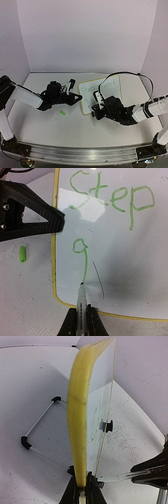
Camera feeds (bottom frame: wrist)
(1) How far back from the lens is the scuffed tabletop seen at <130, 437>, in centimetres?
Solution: 39 cm
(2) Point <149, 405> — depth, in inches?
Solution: 23 in
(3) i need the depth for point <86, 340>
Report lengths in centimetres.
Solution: 64 cm
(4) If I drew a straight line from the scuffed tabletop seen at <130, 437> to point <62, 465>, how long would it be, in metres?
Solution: 0.26 m
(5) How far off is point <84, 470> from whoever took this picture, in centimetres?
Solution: 6 cm
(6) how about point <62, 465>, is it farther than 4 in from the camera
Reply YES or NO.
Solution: YES
